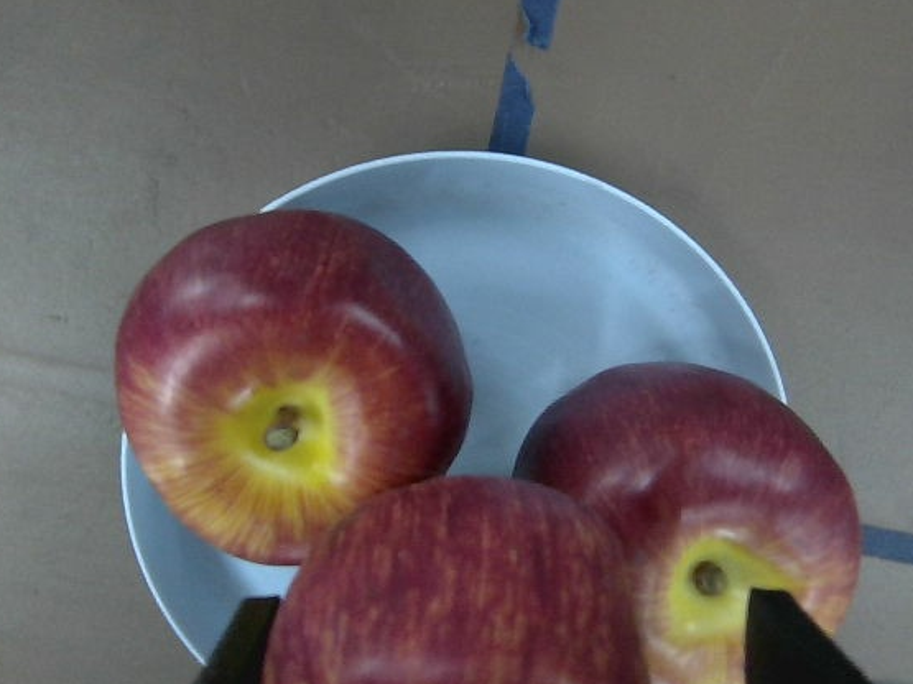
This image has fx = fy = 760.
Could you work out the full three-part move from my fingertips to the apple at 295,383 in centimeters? About 4.3 centimetres to the left, 5.0 centimetres up and 0.6 centimetres back.
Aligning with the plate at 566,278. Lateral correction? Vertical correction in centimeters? Approximately 1.8 centimetres to the right and 6.9 centimetres up.
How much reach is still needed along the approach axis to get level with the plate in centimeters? 5.5 centimetres from the fingertips.
